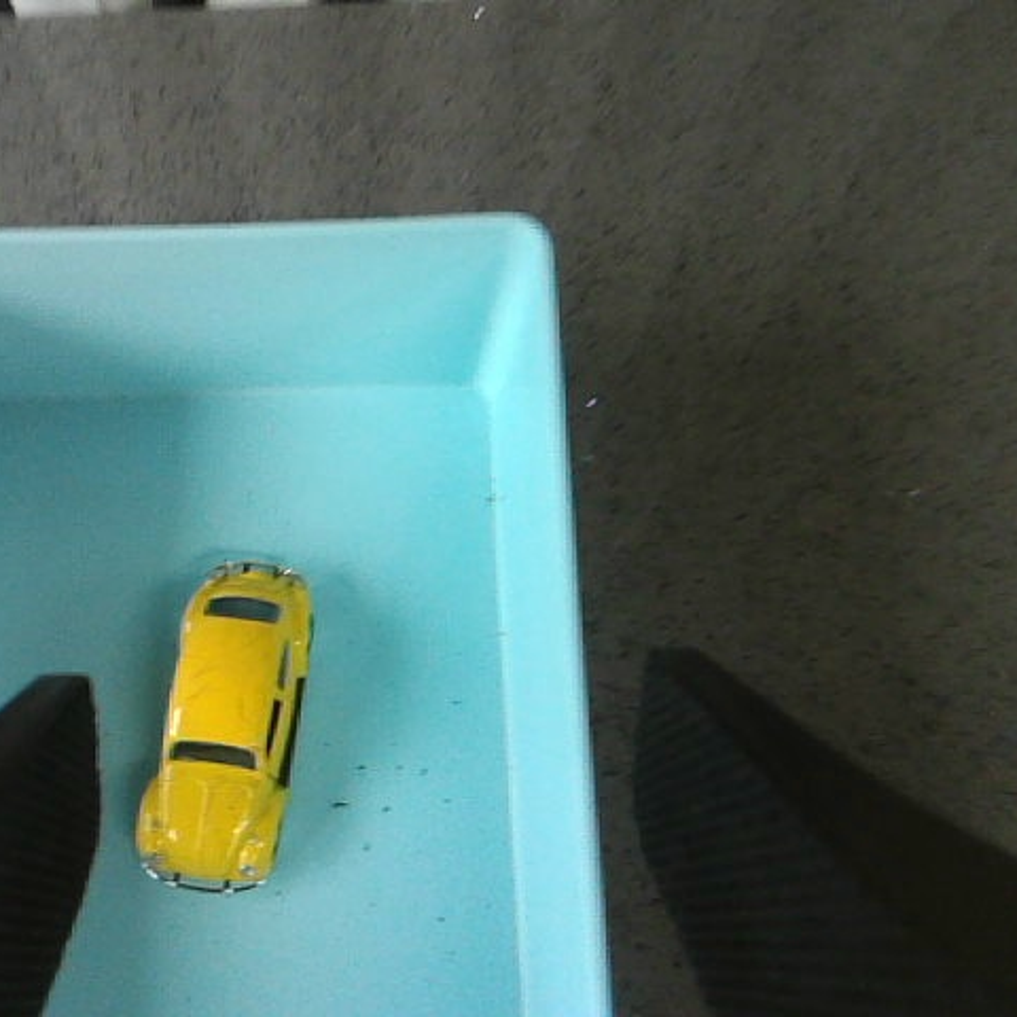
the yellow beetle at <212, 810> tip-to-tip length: 11 cm.
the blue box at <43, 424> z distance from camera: 43 cm.
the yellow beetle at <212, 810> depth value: 33 cm.
